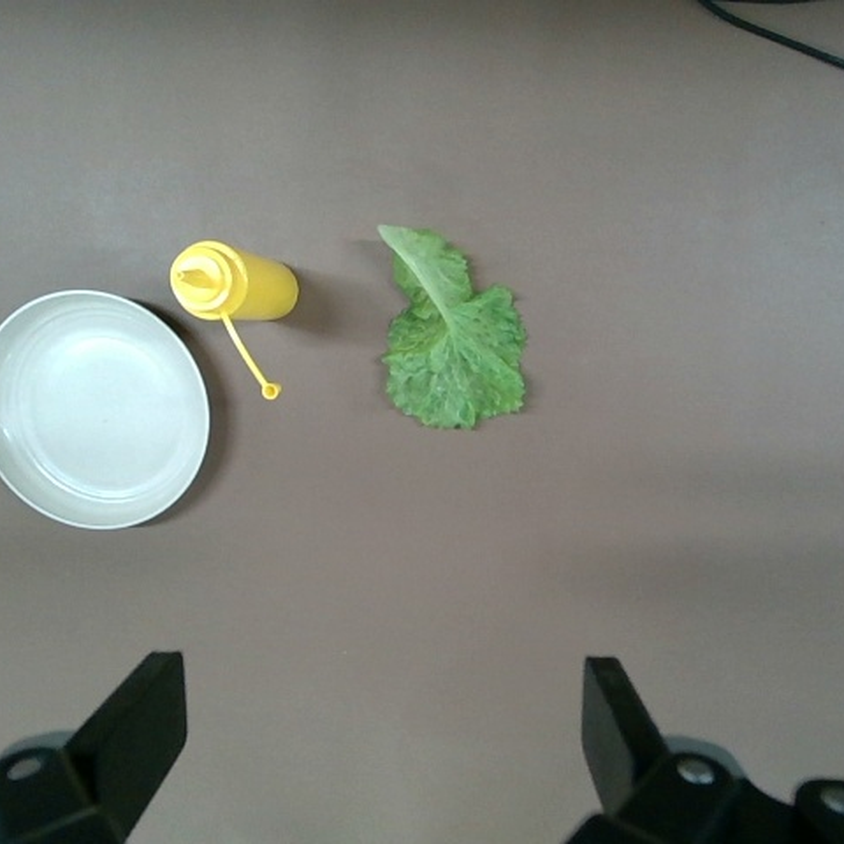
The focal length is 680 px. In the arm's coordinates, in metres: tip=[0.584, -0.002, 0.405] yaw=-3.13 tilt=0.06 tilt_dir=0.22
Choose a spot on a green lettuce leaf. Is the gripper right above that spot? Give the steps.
Green lettuce leaf: at (456, 341)
Where the gripper would land: (448, 434)
Error right in the image ~ 0.007 m
Error up in the image ~ 0.075 m
Image right, in the arm's axes = (cos(yaw), sin(yaw)) = (cos(-3.13), sin(-3.13)) = (-1.000, -0.012)
Image up, in the arm's axes = (-sin(yaw), cos(yaw)) = (0.012, -1.000)
Move = error right * image right + error up * image up = 0.007 * (-1.000, -0.012) + 0.075 * (0.012, -1.000) = (-0.006, -0.075) m
New position = tip + move = (0.584, -0.002) + (-0.006, -0.075) = (0.578, -0.077) m
Distance to move = sqrt((-0.006)**2 + (-0.075)**2) = 0.075 m
Lined up (within 0.02 m)? 0.075 >= 0.02, so no
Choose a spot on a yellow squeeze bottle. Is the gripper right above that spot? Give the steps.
Yellow squeeze bottle: at (222, 282)
Where the gripper would land: (448, 434)
Error right in the image ~ -0.129 m
Error up in the image ~ 0.112 m
Image right, in the arm's axes = (cos(yaw), sin(yaw)) = (cos(-3.13), sin(-3.13)) = (-1.000, -0.012)
Image up, in the arm's axes = (-sin(yaw), cos(yaw)) = (0.012, -1.000)
Move = error right * image right + error up * image up = -0.129 * (-1.000, -0.012) + 0.112 * (0.012, -1.000) = (0.130, -0.110) m
New position = tip + move = (0.584, -0.002) + (0.130, -0.110) = (0.714, -0.112) m
Distance to move = sqrt(0.130**2 + (-0.110)**2) = 0.170 m
Lined up (within 0.02 m)? 0.170 >= 0.02, so no
